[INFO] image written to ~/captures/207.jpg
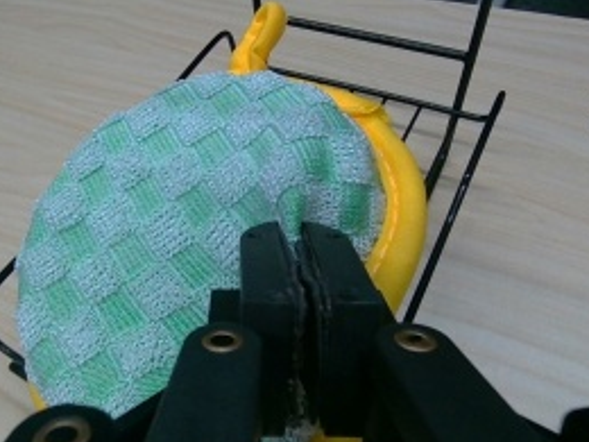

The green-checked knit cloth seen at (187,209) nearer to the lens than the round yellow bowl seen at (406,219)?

Yes

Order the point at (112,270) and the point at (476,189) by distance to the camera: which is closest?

The point at (112,270)

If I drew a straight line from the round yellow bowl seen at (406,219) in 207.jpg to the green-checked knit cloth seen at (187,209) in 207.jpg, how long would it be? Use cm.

6.0 cm

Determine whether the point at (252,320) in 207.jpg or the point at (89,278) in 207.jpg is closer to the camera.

The point at (252,320) in 207.jpg

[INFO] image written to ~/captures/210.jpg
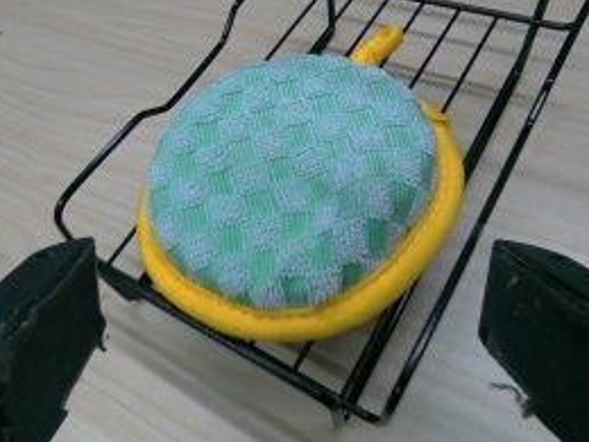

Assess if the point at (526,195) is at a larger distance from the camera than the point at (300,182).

Yes

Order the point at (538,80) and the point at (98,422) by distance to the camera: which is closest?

The point at (98,422)

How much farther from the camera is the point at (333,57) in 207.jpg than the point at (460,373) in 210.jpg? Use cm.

14.0 cm

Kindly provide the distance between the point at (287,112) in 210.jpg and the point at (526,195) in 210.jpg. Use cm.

11.8 cm

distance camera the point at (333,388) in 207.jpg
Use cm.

7.8 cm

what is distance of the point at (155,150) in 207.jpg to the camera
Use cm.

13.4 cm

